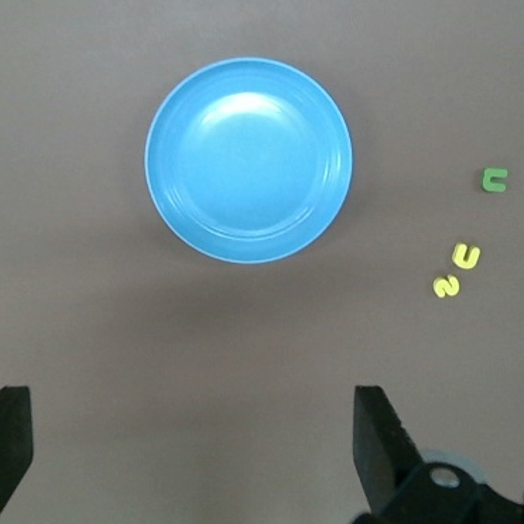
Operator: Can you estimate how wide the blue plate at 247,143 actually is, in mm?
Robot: 196 millimeters
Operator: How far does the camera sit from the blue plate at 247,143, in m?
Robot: 0.538 meters
